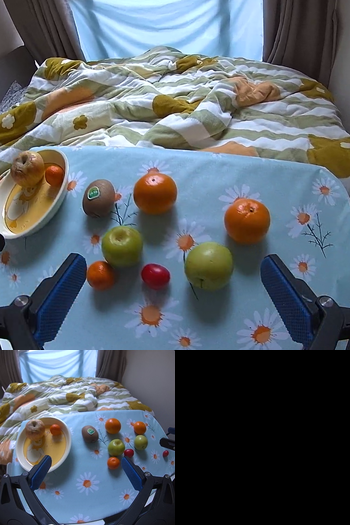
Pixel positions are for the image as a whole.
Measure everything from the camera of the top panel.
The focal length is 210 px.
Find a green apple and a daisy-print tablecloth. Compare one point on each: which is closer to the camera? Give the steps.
Green apple: at (122, 245), depth: about 22.8 cm
Daisy-print tablecloth: at (239, 322), depth: about 20.3 cm
Compare the depths: 20.3 < 22.8
Closer: daisy-print tablecloth
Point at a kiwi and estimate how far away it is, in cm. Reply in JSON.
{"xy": [99, 197], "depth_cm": 28.4}
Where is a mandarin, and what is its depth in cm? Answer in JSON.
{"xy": [100, 274], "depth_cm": 22.6}
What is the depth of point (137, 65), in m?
0.913
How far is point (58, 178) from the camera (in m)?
0.331
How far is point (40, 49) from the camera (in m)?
1.047
